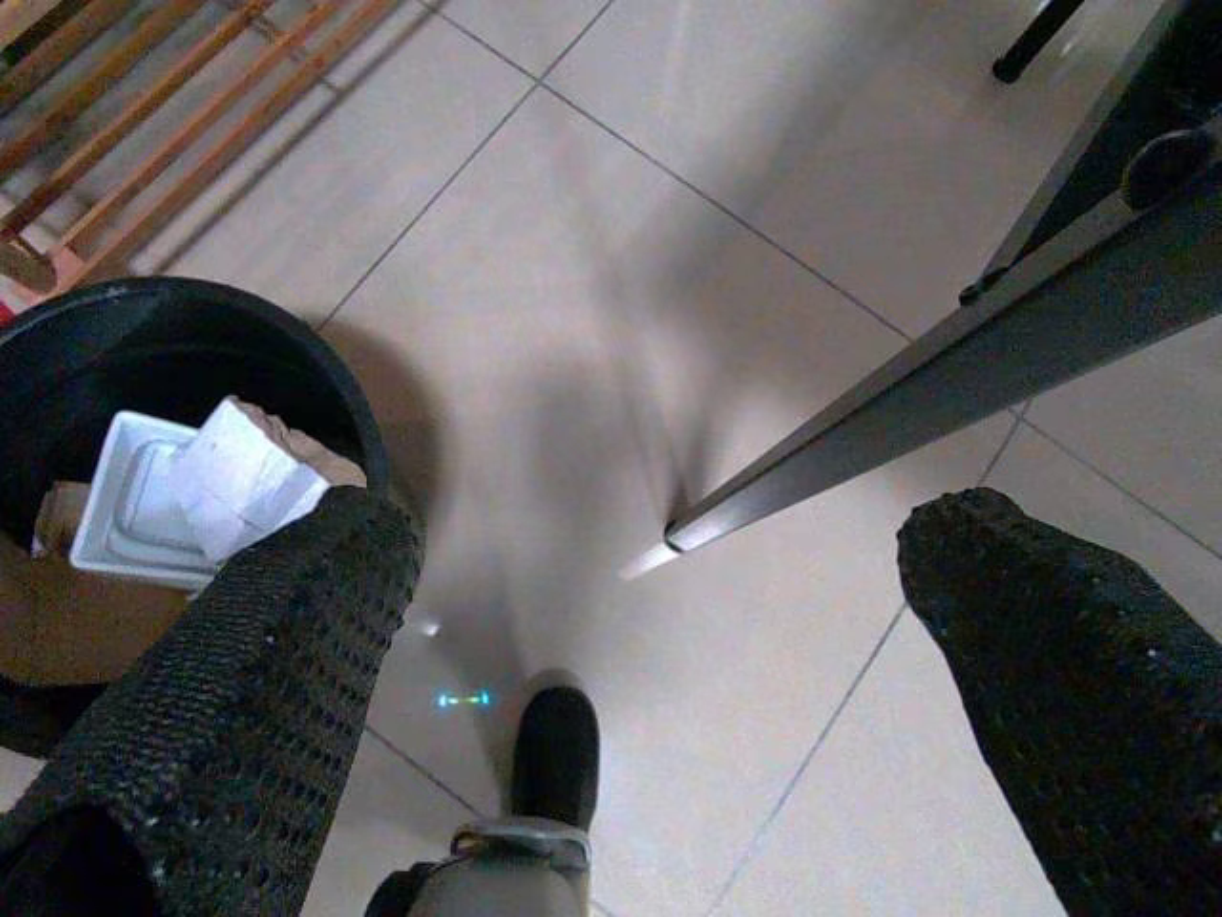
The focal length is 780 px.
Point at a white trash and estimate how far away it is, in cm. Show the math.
Location: (193, 486)
Edges: (189, 530), (278, 444)
Apparent span = √((278 - 189)² + (530 - 444)²) = 124 px
True span ≈ 8.7 cm
Distance from the camera = focal length × true span / apparent span = 780 × 8.7 / 124 = 54.7 cm
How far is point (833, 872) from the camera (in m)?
0.63
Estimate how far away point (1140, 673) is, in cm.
6.2
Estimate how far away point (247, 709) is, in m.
0.06
